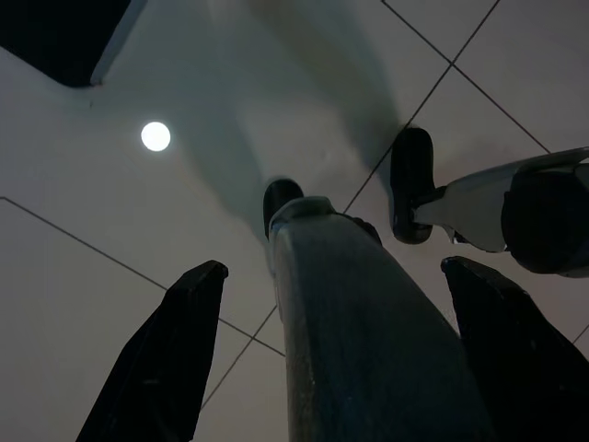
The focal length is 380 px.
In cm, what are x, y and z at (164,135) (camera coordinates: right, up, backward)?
(-19.9, 12.5, -55.8)

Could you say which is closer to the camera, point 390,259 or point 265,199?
point 390,259

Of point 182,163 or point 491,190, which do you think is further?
point 182,163

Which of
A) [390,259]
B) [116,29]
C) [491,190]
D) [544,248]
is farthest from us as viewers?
[116,29]

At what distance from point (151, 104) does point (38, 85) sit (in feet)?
0.513

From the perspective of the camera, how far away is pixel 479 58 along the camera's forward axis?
60.6cm

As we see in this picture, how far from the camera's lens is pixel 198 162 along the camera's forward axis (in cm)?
57.5

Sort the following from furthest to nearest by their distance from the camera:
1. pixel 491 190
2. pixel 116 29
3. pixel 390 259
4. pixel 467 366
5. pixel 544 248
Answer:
pixel 116 29 → pixel 491 190 → pixel 544 248 → pixel 390 259 → pixel 467 366

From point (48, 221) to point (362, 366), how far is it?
60.4 cm

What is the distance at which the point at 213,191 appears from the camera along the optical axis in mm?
584

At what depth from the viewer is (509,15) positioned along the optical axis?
59.8cm

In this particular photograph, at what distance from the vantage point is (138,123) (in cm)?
55.5

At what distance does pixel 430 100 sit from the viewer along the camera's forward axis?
23.93 inches

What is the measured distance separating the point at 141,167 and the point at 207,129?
0.115m

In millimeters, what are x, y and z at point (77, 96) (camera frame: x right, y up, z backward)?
(-315, 177, -534)

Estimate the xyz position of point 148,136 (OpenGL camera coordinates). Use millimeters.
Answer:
(-221, 123, -556)

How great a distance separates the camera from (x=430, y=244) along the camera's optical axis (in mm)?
651

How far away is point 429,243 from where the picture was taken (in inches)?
25.62

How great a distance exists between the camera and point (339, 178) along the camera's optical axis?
610 millimetres

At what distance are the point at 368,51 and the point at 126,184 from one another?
0.421 m

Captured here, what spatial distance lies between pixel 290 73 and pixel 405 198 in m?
0.259

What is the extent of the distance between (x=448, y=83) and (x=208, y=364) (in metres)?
0.631
